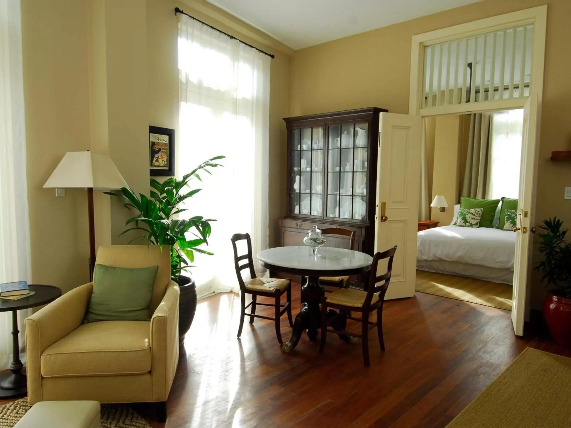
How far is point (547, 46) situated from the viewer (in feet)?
12.7

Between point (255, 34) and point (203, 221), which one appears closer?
point (203, 221)

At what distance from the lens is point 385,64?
4.95 m

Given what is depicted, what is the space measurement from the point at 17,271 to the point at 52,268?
0.32 meters

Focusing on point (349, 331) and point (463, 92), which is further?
point (463, 92)

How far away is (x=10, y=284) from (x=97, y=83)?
5.67 ft

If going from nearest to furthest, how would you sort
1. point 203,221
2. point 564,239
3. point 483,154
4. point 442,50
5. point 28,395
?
point 28,395 < point 203,221 < point 564,239 < point 442,50 < point 483,154

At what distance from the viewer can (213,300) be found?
175 inches

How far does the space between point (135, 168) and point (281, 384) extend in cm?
216

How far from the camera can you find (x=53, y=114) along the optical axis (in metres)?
3.00

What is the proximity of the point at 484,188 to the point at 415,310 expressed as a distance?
4.42 meters

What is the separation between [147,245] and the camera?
2.87 metres

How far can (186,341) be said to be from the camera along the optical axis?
129 inches

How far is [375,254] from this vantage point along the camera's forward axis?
282 cm

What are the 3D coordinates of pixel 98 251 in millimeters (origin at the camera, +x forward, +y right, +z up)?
(2735, -1307, -261)

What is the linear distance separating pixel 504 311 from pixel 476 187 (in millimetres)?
4016

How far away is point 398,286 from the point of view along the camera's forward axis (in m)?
4.62

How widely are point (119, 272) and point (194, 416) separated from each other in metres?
1.04

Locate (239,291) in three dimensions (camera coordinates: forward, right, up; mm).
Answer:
(4756, -551, -935)

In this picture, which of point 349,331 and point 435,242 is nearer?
point 349,331

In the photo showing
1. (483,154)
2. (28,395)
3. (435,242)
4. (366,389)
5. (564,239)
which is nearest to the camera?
(28,395)

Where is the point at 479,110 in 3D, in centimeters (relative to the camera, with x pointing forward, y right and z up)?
(428, 206, 111)

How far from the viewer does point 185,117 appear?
4.09 m
